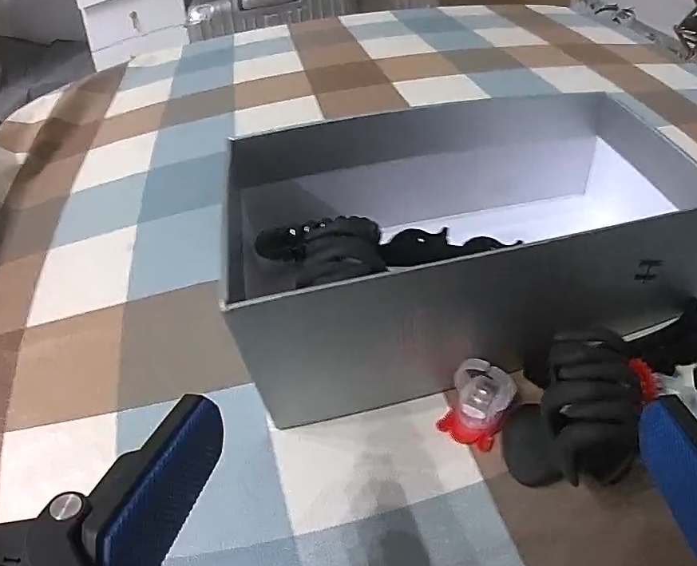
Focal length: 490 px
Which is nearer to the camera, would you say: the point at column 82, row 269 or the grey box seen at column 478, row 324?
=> the grey box seen at column 478, row 324
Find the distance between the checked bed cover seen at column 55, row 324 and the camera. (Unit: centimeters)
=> 21.6 cm
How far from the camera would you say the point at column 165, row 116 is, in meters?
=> 0.369 m
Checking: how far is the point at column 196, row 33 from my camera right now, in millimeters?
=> 1141 mm
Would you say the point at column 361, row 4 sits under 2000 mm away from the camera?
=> yes
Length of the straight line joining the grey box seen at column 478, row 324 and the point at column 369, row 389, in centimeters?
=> 4.2 cm
